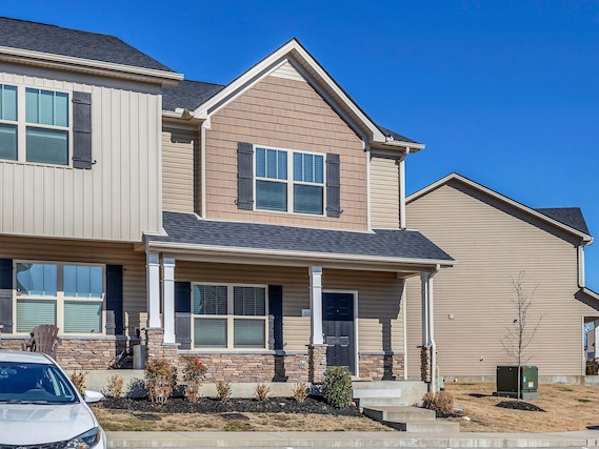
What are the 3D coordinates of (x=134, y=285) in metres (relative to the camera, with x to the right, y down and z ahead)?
(-3.66, 1.35, 21.59)

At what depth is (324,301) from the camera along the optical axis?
2405 centimetres

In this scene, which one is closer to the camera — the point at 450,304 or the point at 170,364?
the point at 170,364

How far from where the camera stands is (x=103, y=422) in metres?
16.4

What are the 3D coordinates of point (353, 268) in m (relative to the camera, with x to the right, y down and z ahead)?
(1.27, 1.04, 23.00)

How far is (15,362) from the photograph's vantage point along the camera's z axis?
10686 millimetres

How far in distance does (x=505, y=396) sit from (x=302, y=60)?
1078cm

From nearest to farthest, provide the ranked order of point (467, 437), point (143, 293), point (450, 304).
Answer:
point (467, 437), point (143, 293), point (450, 304)

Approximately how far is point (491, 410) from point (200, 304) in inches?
290

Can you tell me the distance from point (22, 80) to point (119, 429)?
7.58 meters

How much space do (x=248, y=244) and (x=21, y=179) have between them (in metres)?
5.09

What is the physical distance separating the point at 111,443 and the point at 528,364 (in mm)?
19818

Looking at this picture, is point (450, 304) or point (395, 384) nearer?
point (395, 384)

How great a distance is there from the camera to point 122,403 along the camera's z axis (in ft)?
60.9

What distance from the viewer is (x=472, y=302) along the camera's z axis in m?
31.4

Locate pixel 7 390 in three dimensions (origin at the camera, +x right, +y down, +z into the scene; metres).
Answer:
(-3.09, 1.76, 10.33)

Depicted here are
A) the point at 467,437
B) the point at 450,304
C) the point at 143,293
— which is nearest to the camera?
the point at 467,437

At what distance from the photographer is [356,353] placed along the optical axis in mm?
24141

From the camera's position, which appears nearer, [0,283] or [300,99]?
[0,283]

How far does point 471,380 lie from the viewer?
31315 millimetres

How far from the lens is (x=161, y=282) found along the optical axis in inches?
816

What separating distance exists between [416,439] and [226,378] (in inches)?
233

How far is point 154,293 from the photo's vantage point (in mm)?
20342
